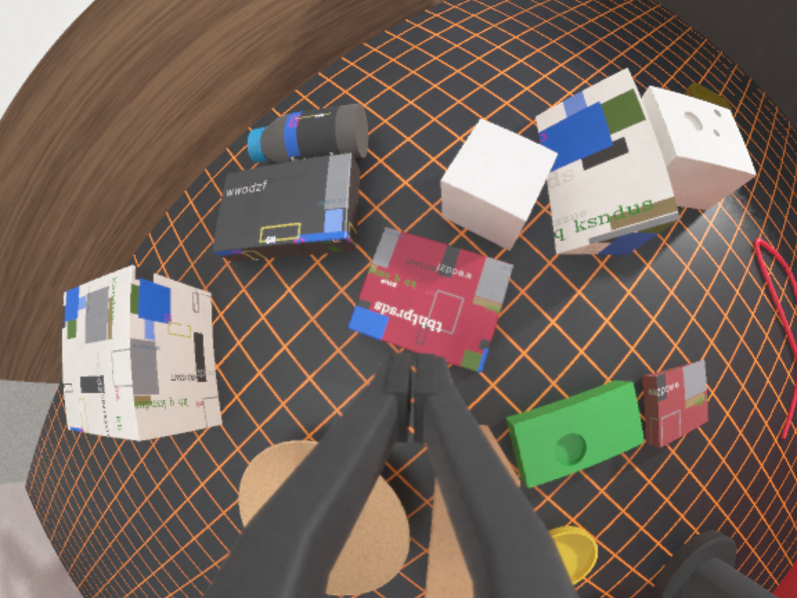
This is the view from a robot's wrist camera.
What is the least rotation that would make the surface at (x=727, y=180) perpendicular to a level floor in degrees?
approximately 0 degrees

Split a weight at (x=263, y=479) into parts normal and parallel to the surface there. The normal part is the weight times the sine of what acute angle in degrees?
approximately 48 degrees

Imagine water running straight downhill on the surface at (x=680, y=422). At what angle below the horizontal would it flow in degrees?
approximately 16 degrees

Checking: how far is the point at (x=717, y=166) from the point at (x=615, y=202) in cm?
approximately 9.2 cm

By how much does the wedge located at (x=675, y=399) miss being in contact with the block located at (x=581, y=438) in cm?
approximately 1.8 cm

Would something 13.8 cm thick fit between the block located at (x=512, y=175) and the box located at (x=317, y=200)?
nope

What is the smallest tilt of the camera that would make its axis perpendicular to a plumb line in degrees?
approximately 77 degrees

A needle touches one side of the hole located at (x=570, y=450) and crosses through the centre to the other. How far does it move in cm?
approximately 2.2 cm

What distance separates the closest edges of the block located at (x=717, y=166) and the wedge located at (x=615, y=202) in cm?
approximately 1.4 cm

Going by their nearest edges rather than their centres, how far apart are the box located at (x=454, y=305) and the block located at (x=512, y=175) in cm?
approximately 1.7 cm

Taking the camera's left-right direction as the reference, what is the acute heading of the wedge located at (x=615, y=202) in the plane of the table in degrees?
approximately 89 degrees

